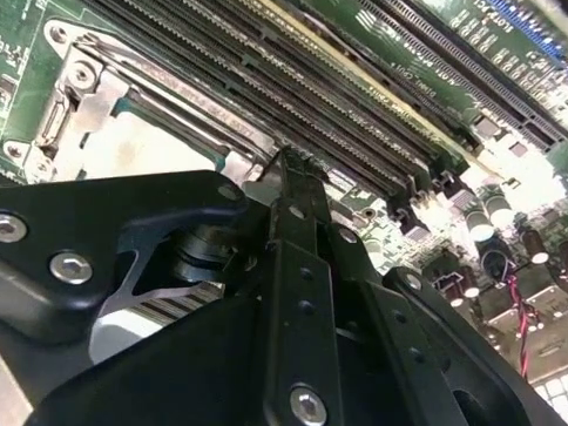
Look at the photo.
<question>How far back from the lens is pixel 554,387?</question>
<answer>About 17.7 cm.</answer>
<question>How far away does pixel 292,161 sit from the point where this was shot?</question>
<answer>Roughly 15.7 cm from the viewpoint.</answer>
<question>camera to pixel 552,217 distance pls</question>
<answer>The camera is 17.7 cm from pixel 552,217.</answer>
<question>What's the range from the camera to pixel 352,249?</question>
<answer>Pixel 352,249 sits about 12.1 cm away.</answer>
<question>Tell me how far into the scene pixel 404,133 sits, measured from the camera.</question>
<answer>It's roughly 15.6 cm from the lens.</answer>
